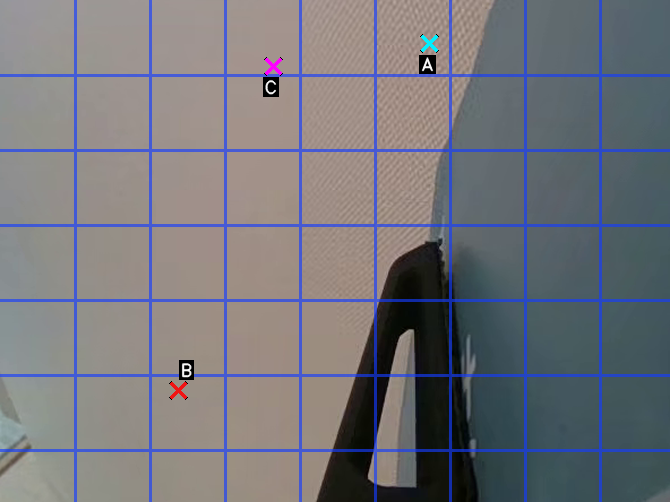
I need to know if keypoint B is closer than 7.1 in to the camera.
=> No
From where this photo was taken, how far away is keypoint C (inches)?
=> 8.5
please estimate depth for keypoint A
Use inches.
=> 6.6
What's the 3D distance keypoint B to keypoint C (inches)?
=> 9.9
